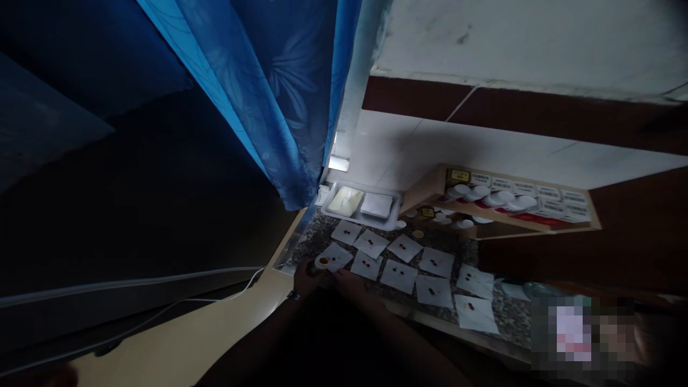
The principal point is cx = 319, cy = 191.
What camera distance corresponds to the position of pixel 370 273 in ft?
1.817

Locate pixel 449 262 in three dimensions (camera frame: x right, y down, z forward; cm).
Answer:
(43.1, 31.2, 56.6)

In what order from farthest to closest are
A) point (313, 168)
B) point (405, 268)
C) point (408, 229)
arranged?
point (408, 229), point (405, 268), point (313, 168)

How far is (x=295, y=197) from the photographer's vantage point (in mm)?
805

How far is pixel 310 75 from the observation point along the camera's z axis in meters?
0.219

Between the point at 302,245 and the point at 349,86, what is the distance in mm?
632

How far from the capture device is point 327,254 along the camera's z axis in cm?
59.3

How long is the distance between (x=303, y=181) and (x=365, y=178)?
252 mm

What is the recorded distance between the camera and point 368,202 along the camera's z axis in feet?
2.126

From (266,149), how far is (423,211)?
1.873 feet

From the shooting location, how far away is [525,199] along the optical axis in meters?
0.366

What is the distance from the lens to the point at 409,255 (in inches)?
22.74

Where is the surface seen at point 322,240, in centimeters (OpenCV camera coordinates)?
(1.0, 23.4, 62.3)

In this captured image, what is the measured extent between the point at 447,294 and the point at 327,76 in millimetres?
792

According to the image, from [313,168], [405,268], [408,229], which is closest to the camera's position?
[313,168]

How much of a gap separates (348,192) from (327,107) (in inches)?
16.06

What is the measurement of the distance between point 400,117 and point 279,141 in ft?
0.959

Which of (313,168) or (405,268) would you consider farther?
(405,268)

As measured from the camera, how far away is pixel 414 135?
38.0cm

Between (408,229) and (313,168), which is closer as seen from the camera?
(313,168)

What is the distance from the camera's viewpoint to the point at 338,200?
624 mm

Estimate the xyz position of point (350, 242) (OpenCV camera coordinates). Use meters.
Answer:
(0.111, 0.240, 0.614)
